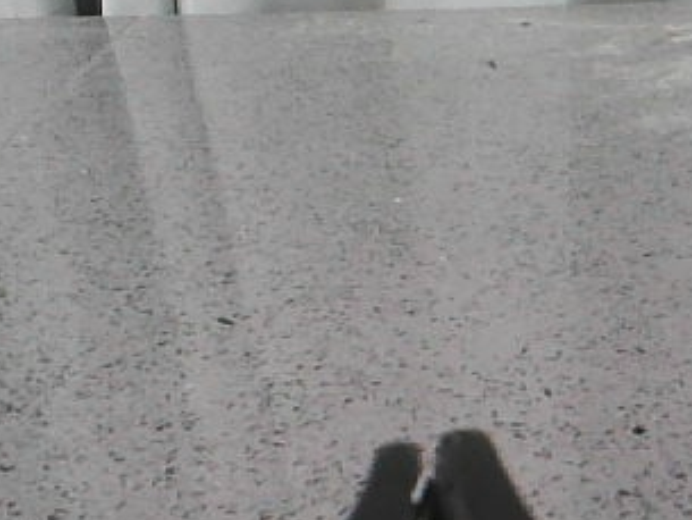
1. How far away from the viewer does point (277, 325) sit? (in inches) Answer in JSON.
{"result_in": 13.0}
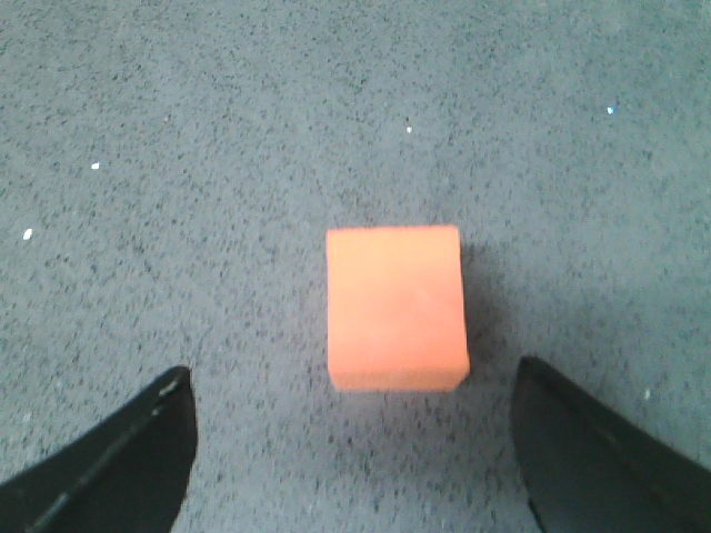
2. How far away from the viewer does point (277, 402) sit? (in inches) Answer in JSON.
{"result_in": 10.8}
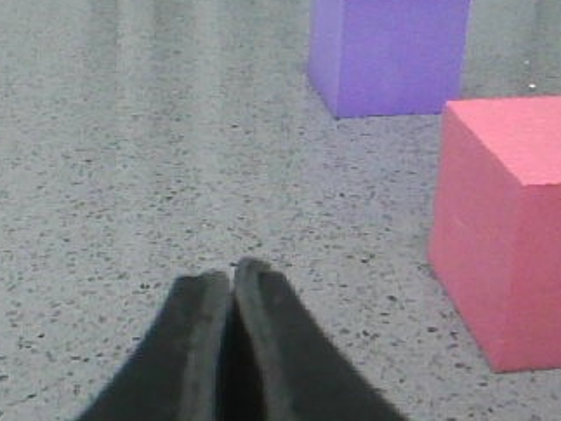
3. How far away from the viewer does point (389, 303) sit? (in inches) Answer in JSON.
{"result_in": 10.8}
